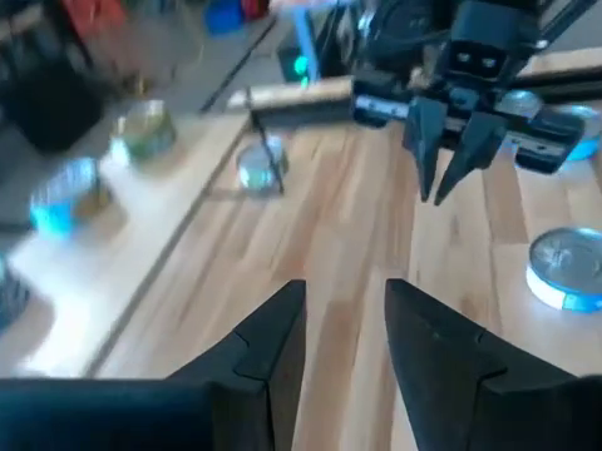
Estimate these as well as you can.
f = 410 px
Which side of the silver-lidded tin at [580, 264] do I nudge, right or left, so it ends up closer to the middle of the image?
right

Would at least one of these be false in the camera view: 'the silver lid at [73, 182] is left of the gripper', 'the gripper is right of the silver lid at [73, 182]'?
no

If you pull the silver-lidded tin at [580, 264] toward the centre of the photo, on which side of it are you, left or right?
left

